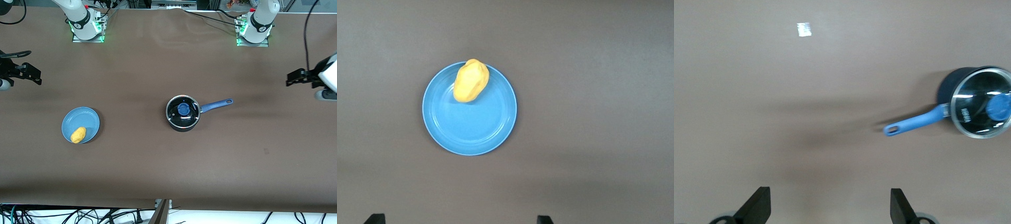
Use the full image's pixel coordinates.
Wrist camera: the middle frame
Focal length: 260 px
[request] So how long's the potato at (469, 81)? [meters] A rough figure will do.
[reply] 0.09
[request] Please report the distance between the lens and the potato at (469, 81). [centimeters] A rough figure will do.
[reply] 50
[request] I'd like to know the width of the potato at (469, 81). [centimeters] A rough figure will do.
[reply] 6
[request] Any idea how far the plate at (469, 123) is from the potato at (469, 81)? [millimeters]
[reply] 104
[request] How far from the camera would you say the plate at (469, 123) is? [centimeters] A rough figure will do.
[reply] 56
